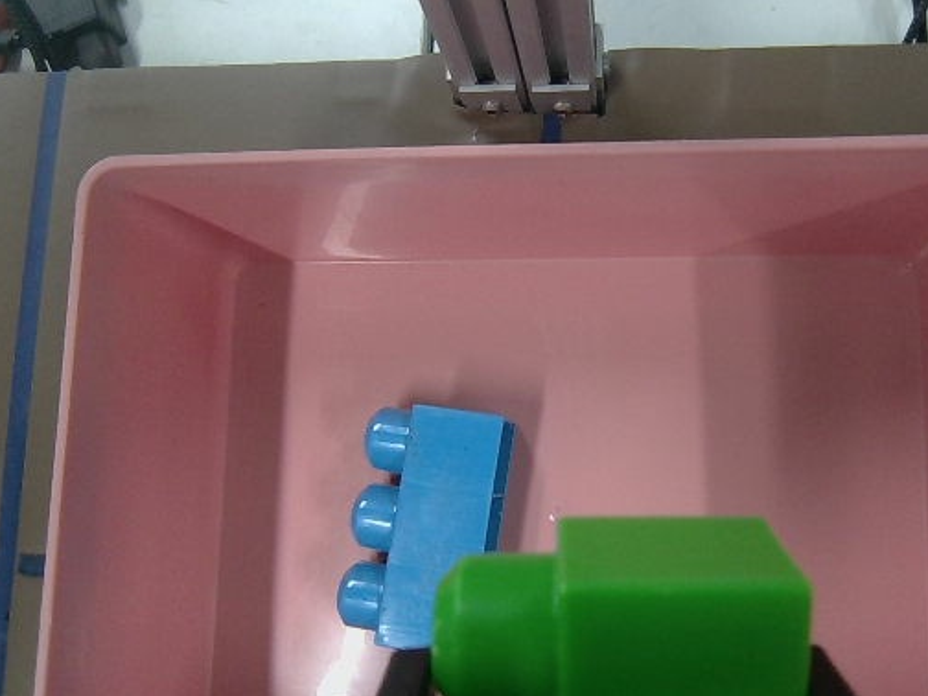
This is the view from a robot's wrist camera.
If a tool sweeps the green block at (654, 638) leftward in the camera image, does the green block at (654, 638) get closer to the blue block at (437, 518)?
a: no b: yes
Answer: b
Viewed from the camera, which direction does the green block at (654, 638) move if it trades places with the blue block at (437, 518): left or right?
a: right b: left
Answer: b
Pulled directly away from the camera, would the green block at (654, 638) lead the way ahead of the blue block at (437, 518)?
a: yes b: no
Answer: b
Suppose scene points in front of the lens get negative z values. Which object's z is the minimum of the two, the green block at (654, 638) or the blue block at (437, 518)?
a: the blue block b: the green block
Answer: a
